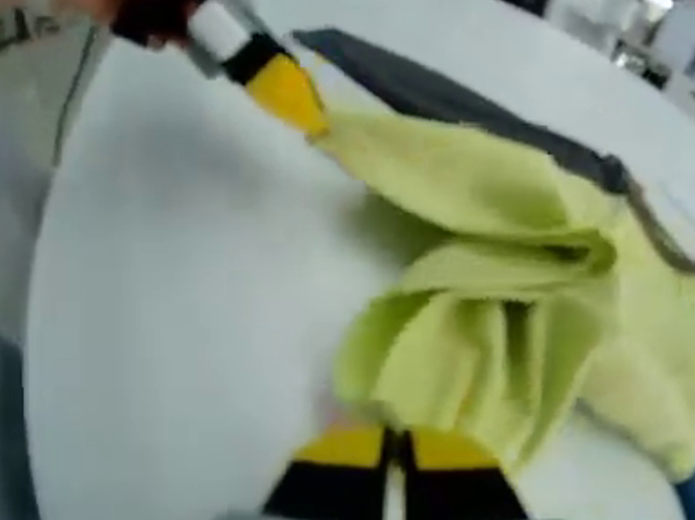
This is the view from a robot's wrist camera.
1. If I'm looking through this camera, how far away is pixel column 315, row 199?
23.7 centimetres from the camera.
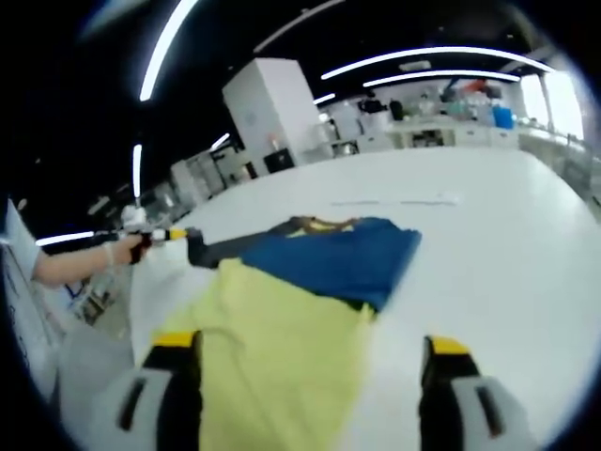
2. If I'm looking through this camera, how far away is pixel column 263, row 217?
58.5 centimetres from the camera.
